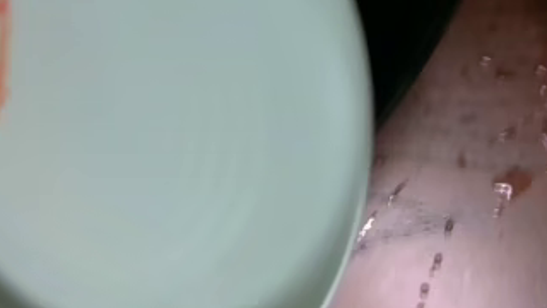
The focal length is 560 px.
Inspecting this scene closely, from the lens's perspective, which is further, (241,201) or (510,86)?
(241,201)

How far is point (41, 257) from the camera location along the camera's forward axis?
0.687 feet

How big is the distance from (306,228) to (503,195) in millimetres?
60

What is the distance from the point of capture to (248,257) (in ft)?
0.585

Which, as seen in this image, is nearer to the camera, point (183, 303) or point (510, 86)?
point (510, 86)

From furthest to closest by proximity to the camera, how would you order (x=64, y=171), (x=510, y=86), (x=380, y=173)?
(x=64, y=171) → (x=380, y=173) → (x=510, y=86)

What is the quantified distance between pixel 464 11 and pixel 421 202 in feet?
0.193

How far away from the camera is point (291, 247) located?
0.171 metres

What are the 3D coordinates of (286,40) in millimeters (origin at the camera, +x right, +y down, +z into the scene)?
(4, -32, 160)

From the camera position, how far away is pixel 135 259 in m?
0.196

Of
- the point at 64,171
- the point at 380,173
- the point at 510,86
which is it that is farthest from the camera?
the point at 64,171

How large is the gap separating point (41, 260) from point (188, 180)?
6.7cm

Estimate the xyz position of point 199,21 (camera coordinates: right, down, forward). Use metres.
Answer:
(-0.021, -0.039, 0.171)

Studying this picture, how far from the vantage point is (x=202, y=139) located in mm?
179

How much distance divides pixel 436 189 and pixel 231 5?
0.268 feet

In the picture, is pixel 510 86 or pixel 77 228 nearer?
pixel 510 86

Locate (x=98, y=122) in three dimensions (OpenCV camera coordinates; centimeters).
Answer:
(-5.6, -1.0, 19.4)

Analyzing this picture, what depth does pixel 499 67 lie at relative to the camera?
0.150 m

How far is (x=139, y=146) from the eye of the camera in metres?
0.189

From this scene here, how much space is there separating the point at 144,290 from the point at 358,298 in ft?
0.237

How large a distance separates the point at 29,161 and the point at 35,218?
0.020 meters

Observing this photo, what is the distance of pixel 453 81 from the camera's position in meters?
0.156

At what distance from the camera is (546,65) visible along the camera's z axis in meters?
0.145
